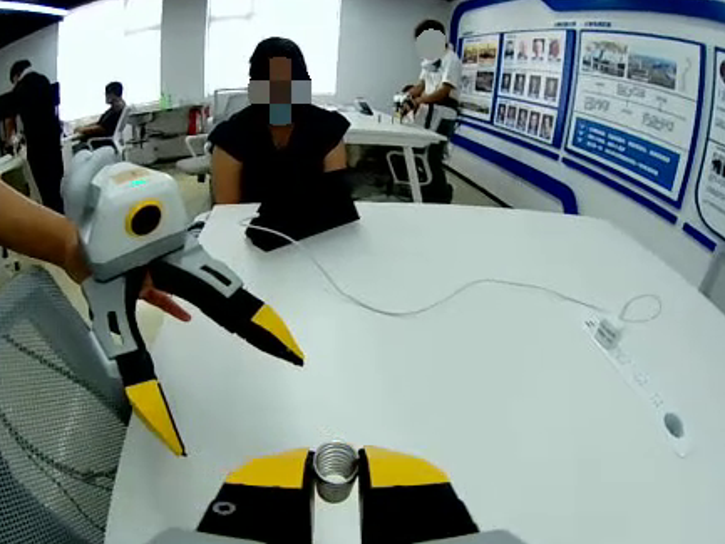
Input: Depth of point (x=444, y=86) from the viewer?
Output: 226.4 cm
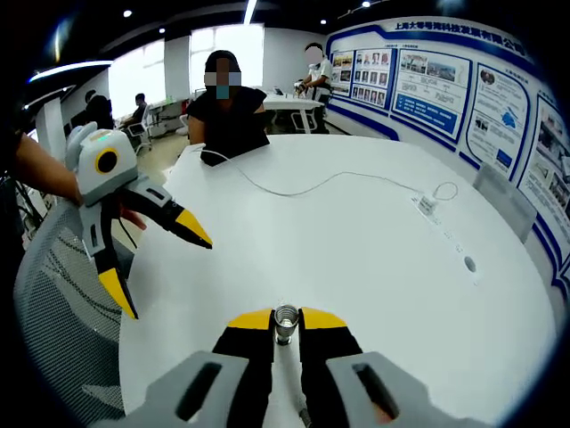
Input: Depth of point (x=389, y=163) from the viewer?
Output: 54.6 cm
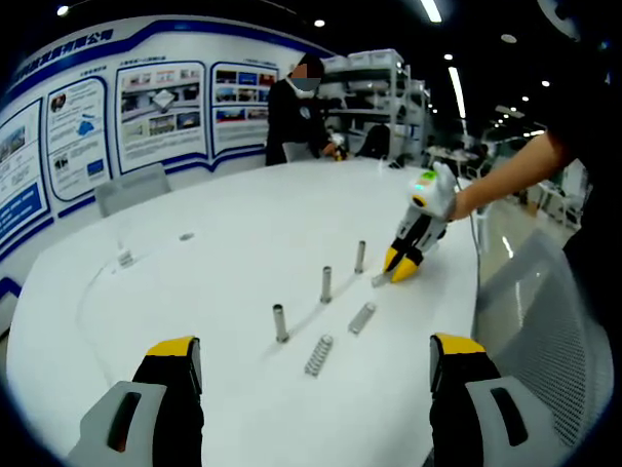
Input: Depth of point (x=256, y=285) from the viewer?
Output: 33.9 cm
